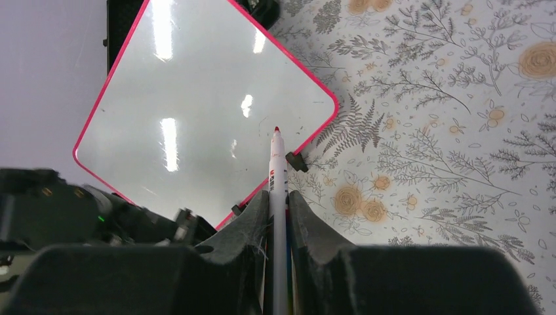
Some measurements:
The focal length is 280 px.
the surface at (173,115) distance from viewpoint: 451 millimeters.
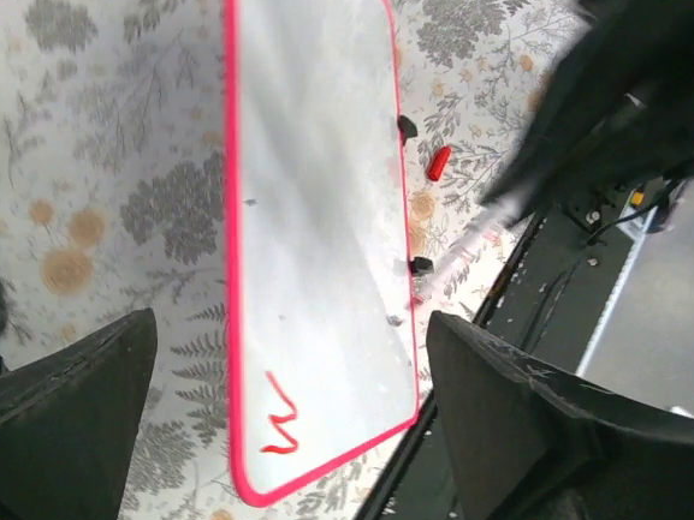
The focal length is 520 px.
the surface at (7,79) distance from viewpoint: 424 millimeters.
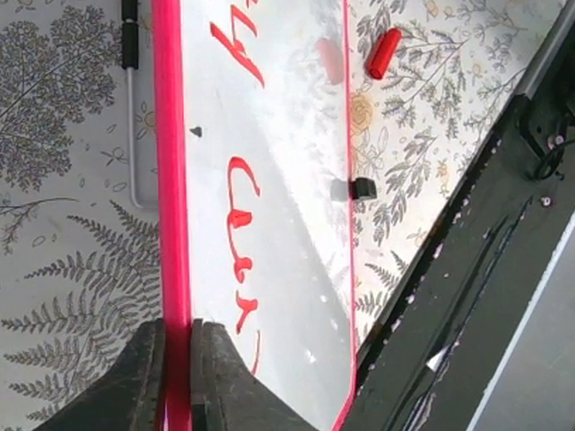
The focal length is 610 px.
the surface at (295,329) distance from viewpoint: 256 millimeters.
